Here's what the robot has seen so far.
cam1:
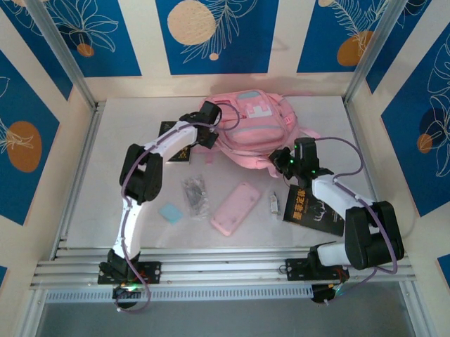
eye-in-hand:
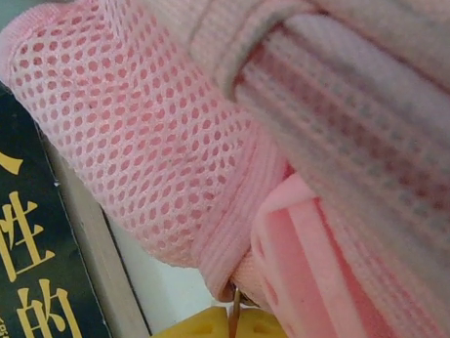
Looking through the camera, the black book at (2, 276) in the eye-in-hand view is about 17cm away.
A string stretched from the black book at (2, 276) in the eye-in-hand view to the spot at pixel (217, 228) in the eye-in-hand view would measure 14cm.
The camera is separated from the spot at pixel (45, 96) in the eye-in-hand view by 8cm.
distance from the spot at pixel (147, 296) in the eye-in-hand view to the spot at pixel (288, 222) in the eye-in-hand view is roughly 12cm
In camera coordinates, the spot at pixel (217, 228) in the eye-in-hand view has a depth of 7cm.
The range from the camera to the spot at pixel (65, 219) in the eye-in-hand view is 16cm.
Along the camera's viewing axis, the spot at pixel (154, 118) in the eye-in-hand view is 8cm out.
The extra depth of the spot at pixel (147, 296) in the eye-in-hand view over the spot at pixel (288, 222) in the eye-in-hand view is 10cm.
